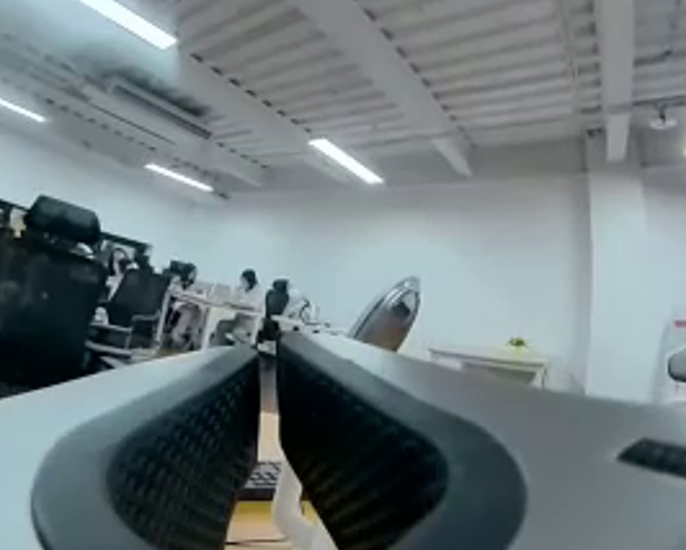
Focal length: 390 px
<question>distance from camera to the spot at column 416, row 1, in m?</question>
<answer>approximately 2.05 m</answer>
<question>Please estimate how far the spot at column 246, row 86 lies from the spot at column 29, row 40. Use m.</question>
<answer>approximately 2.27 m</answer>
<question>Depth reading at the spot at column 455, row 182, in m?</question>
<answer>approximately 4.27 m</answer>
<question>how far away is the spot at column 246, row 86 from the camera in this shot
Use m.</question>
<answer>approximately 3.26 m</answer>
